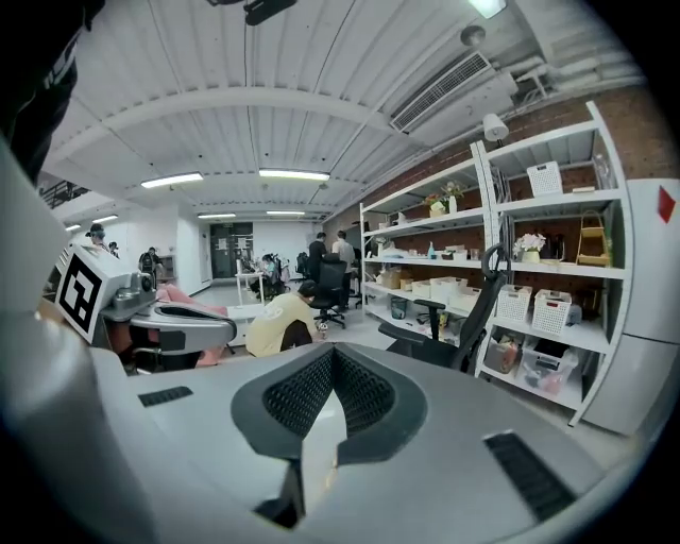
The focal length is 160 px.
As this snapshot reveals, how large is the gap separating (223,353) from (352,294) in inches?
125.98

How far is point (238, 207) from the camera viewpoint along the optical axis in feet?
15.039

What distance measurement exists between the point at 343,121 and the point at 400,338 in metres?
2.530

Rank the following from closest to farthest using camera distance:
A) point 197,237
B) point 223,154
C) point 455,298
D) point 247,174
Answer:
point 455,298 → point 223,154 → point 247,174 → point 197,237

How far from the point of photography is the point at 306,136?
2.010 m

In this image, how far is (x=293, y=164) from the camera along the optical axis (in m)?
2.765

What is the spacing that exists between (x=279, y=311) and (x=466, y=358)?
4.486ft

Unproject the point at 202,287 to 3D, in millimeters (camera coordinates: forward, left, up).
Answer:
(4693, 4778, -767)

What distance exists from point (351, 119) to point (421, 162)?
51.60 inches

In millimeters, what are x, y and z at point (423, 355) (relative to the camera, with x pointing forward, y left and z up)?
(892, -562, -584)

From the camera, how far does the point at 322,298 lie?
93.65 inches

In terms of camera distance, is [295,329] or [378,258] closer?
[295,329]

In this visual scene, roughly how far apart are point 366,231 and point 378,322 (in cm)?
162.6

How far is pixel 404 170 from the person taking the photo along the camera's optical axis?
2454 mm

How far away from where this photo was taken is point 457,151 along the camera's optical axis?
5.031 ft

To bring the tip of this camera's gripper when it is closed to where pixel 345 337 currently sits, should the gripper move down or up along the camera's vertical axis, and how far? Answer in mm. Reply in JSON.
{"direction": "down", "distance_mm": 918}

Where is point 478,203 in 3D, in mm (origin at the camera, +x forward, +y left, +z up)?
(1395, -1598, 705)

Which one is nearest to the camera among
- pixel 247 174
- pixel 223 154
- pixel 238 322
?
pixel 238 322

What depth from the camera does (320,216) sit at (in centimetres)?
573.2

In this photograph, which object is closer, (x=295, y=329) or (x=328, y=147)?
(x=295, y=329)

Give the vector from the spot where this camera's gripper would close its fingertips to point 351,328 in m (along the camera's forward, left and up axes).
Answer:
(2.204, -0.218, -0.895)

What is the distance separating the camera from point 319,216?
5.721 metres

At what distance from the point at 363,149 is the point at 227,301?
15.263ft

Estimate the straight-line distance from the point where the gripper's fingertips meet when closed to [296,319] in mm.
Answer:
1370

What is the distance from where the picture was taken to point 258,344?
1202 mm

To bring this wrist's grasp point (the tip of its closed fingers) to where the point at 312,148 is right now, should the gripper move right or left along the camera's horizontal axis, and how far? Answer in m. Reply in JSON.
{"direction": "left", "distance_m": 0.396}
